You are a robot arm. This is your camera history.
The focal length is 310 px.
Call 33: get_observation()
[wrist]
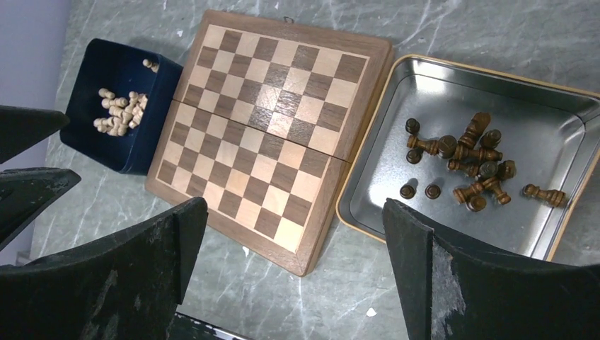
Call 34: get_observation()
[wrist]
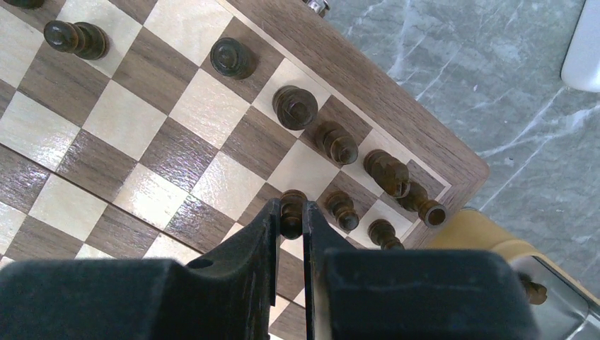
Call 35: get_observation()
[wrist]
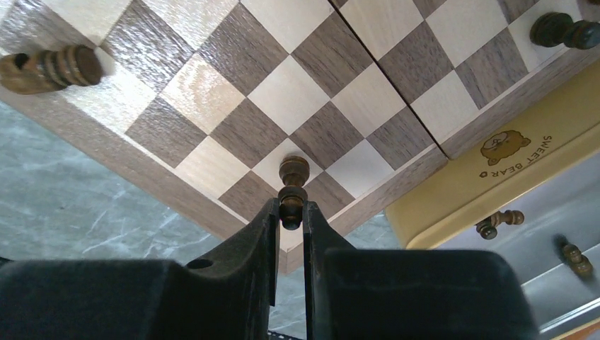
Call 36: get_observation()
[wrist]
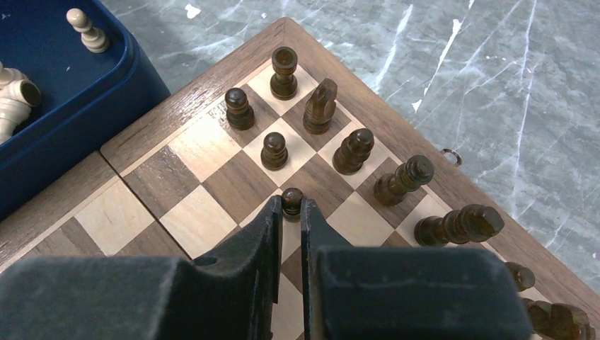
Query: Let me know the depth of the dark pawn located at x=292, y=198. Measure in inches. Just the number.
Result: 6.0
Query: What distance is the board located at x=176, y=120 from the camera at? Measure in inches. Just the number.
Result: 7.0
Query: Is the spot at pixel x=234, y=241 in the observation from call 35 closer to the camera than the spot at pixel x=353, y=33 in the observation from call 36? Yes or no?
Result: yes
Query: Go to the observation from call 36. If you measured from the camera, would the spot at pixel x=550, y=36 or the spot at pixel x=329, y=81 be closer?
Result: spot at pixel x=329, y=81
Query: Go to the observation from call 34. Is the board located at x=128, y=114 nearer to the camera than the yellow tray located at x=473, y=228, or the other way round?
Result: board
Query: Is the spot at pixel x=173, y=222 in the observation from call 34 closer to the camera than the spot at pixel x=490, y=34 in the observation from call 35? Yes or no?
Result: no
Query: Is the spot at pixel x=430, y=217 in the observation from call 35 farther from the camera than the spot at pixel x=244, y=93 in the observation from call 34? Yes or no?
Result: yes
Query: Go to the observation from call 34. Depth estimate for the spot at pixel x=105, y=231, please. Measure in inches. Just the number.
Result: 6.7
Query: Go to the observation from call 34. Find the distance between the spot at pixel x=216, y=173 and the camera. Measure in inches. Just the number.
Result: 6.6
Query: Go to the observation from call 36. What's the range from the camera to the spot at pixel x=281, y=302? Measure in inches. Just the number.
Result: 6.0
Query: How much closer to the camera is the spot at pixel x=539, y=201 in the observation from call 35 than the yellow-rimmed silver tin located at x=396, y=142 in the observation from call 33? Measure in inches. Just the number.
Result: 4.1
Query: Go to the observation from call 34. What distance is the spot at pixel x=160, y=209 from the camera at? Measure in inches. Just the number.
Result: 6.7
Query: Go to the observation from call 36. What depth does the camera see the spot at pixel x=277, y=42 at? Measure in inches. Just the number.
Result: 7.8
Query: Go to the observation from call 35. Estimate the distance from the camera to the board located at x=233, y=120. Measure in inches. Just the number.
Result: 6.3
